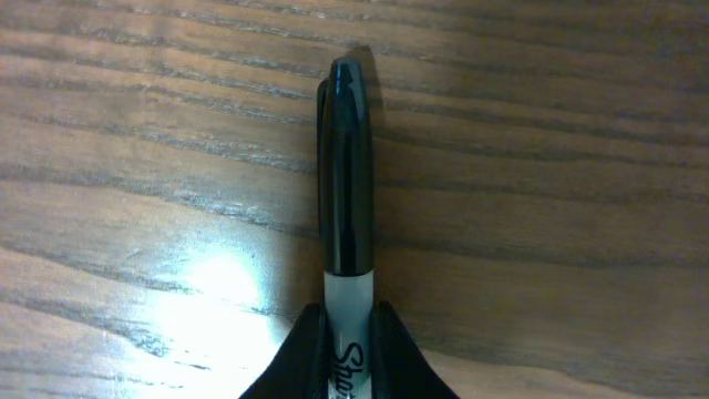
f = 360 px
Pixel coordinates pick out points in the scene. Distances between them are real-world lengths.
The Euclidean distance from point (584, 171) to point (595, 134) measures 1cm.
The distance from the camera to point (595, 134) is 9cm.
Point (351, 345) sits 8cm from the camera.
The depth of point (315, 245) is 10cm.
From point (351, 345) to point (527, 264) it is 5cm.
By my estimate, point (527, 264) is 10cm from the camera.
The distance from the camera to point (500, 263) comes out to 10cm.
